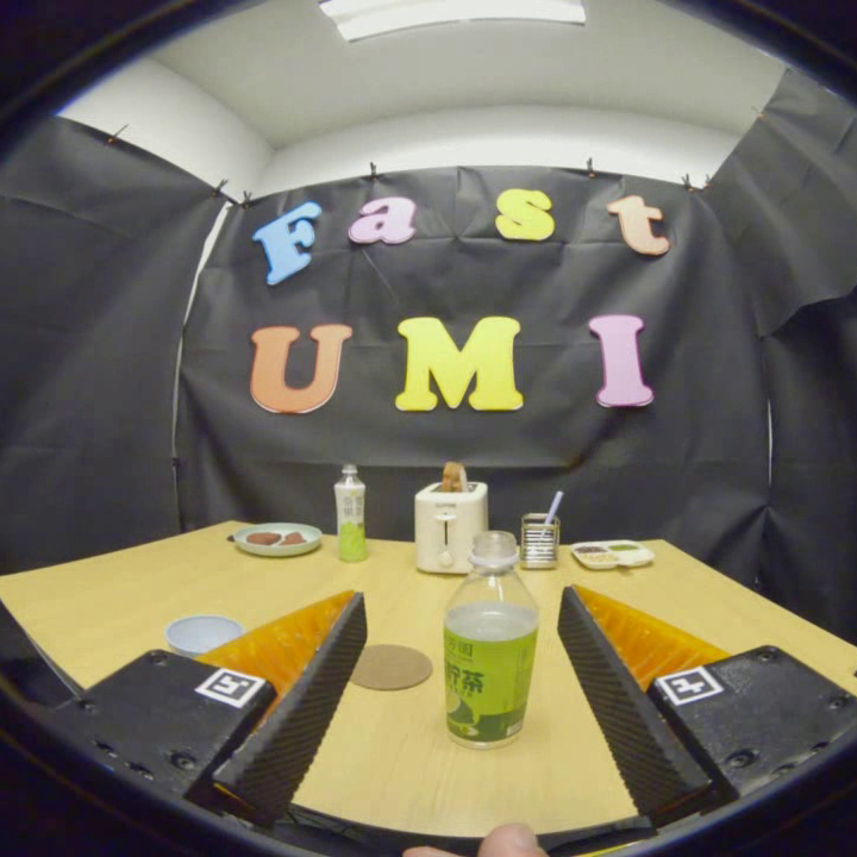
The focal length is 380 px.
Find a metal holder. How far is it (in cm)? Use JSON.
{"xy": [540, 539], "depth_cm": 66.4}
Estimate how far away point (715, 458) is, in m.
0.83
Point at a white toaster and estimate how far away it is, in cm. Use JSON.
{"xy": [450, 526], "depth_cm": 62.4}
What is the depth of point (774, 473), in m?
0.77
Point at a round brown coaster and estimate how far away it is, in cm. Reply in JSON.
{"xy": [393, 668], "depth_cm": 31.2}
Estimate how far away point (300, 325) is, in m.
1.00
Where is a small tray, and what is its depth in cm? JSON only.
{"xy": [612, 552], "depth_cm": 64.5}
